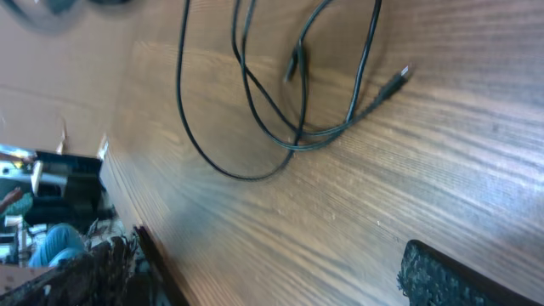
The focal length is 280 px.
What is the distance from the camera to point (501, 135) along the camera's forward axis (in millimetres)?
179

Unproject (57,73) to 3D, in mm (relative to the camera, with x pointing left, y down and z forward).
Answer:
(573, -212, 737)

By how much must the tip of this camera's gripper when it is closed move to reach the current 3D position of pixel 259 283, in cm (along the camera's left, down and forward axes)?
(1.1, 11.5, 21.8)

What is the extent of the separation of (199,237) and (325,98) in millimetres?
279

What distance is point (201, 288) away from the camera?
1.284ft

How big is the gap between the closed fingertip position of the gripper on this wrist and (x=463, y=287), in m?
0.055

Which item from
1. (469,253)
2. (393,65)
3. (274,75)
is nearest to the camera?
(469,253)

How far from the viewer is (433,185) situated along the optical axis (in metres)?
0.203

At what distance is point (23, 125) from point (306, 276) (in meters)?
0.850

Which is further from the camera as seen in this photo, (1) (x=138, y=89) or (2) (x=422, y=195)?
(1) (x=138, y=89)

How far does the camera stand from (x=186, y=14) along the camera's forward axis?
570 mm

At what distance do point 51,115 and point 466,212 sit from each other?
3.095 ft

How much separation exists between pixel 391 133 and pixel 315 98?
0.093 m

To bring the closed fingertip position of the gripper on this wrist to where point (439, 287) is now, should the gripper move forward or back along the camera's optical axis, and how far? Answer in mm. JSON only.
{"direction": "back", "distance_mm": 20}

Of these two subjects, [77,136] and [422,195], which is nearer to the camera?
[422,195]

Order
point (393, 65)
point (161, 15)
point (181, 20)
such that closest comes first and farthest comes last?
point (393, 65), point (181, 20), point (161, 15)

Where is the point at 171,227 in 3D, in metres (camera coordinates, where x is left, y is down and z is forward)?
(0.173, 0.133, 0.483)

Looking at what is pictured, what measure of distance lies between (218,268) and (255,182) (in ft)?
0.432

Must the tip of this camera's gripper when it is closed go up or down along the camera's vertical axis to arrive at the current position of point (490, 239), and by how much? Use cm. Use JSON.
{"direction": "down", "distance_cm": 2.1}

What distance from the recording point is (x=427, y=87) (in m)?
0.216

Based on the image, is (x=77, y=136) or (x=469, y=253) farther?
(x=77, y=136)

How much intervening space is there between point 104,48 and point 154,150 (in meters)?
0.422

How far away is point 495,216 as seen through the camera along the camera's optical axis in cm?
17.6

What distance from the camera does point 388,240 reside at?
0.723ft

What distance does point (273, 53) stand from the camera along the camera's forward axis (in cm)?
35.4

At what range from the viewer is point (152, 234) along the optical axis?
0.532 meters

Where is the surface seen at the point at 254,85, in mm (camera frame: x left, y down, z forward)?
(20, -90, 372)
